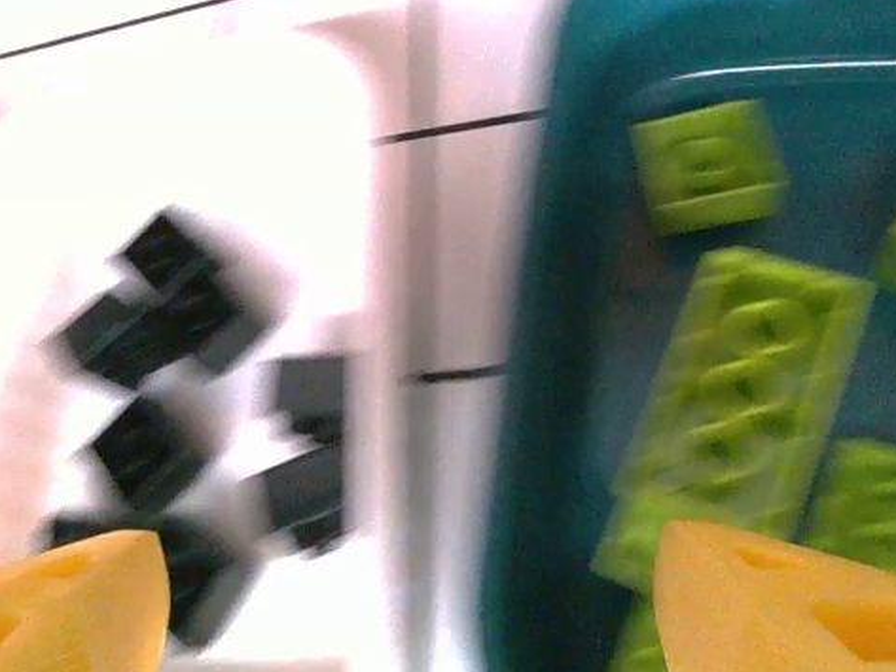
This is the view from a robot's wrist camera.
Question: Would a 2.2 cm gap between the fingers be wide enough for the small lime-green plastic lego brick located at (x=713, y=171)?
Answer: no

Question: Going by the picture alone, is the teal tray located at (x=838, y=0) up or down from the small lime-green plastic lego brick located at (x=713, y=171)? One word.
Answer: up

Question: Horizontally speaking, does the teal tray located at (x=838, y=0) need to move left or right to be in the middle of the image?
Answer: left

